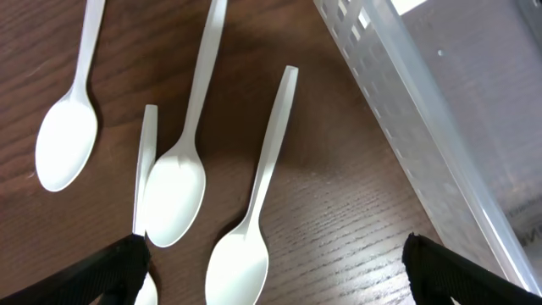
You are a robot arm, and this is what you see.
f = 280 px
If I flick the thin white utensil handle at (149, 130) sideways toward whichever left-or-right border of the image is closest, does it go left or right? Left
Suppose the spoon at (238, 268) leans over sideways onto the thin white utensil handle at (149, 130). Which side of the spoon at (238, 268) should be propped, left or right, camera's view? Left
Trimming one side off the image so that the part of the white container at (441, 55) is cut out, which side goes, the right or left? Right
